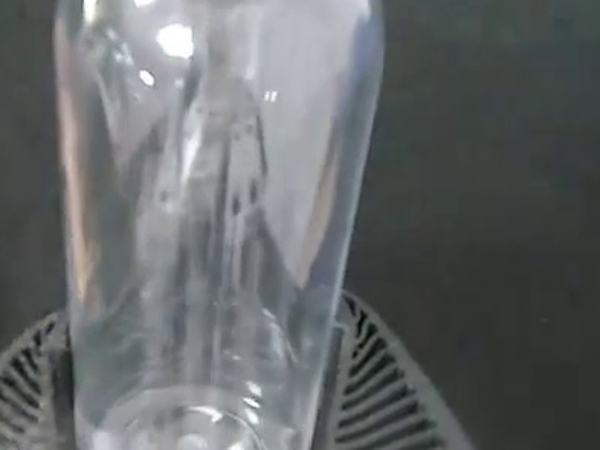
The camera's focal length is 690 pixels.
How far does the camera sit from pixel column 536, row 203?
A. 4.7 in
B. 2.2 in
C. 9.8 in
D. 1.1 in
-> C
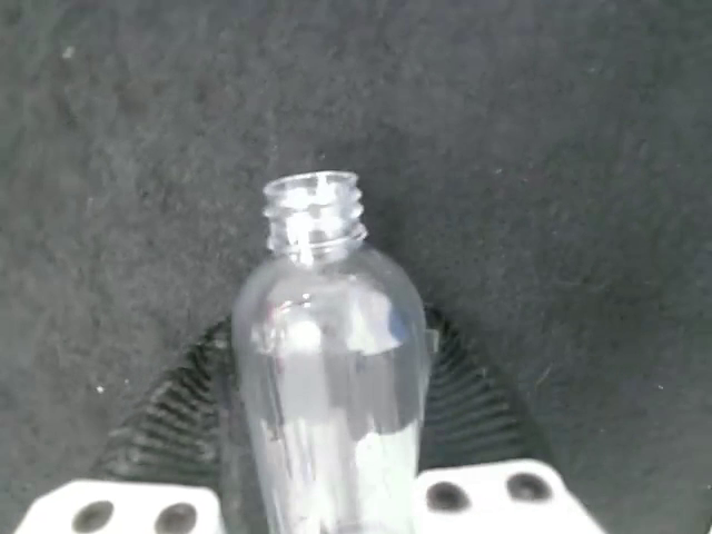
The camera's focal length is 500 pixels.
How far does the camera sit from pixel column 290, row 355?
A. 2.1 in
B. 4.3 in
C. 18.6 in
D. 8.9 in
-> B
